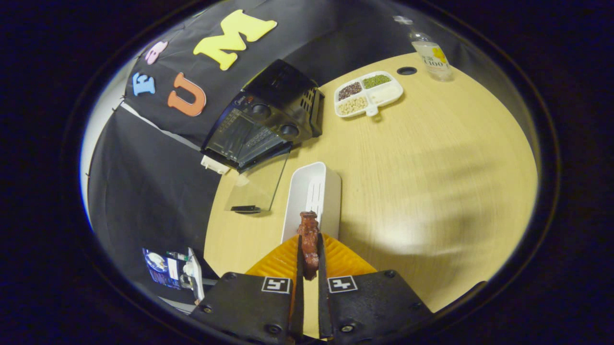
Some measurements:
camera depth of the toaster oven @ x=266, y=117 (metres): 0.258
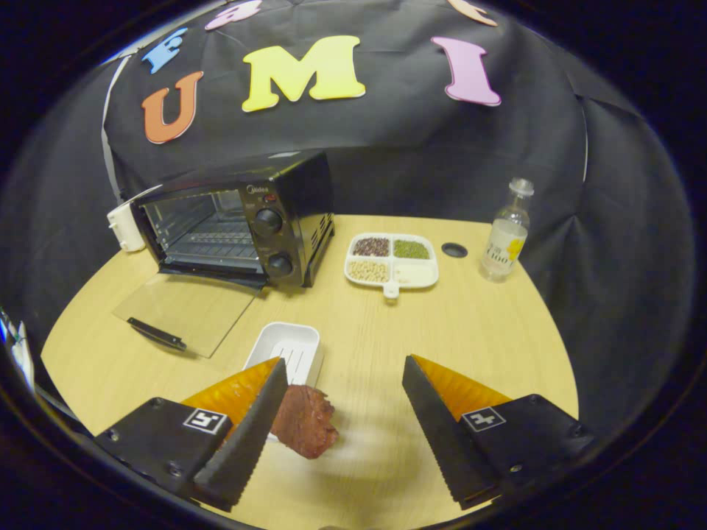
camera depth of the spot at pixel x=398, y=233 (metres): 0.480
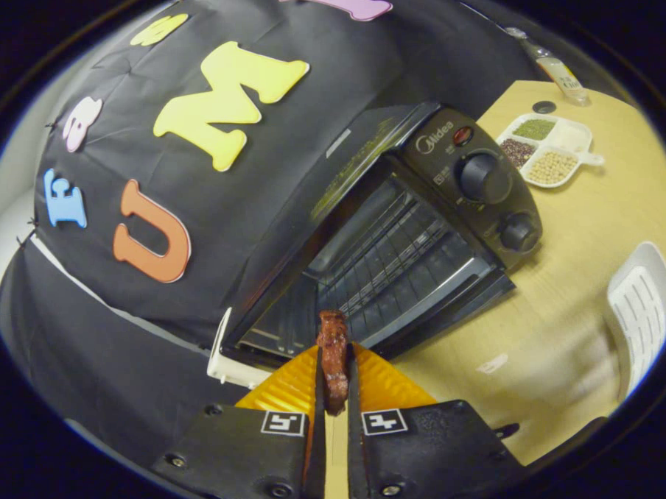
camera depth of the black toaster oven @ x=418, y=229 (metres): 0.308
